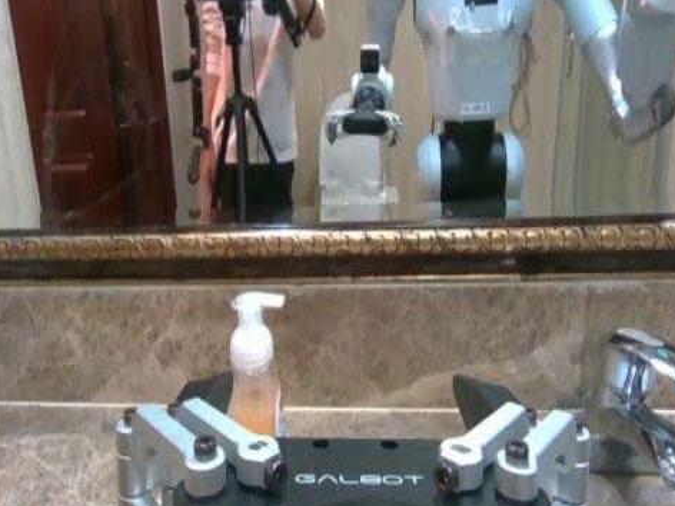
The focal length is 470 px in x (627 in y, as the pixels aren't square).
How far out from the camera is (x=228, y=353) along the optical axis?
23.54 inches

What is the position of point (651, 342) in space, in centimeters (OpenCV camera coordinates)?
(29.1, 6.2, 44.5)

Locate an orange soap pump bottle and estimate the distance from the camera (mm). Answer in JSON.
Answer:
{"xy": [253, 369], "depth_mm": 470}

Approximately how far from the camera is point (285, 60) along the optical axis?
1.773m

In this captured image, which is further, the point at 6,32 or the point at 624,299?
the point at 6,32

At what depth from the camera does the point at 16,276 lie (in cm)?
59.0

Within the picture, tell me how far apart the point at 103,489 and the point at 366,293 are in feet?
1.104

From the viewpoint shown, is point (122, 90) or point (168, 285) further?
point (122, 90)

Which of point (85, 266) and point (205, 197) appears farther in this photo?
point (205, 197)

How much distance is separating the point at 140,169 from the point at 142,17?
464mm

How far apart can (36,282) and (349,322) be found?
1.340ft

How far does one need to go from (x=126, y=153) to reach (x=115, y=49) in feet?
1.050

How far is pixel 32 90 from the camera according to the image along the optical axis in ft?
3.748

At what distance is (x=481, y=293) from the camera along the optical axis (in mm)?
562

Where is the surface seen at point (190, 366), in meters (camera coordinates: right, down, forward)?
(-0.192, 0.111, 0.603)

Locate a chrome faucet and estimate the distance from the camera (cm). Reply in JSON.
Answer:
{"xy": [651, 415], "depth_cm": 45.6}

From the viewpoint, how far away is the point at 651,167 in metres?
2.131

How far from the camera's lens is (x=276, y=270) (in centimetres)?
56.9

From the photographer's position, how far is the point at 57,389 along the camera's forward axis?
0.624 meters
